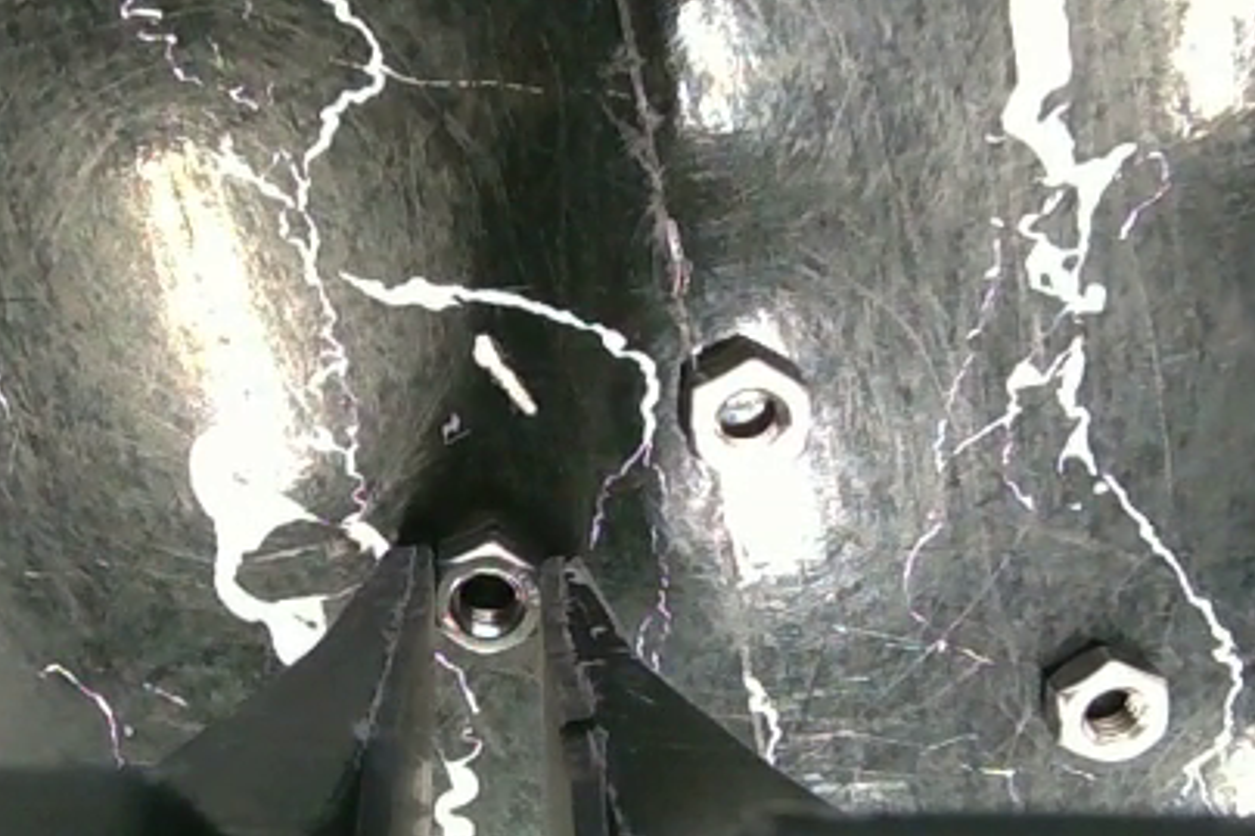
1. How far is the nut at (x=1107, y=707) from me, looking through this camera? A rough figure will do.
Close to 16cm.
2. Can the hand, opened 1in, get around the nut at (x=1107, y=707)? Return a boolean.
True
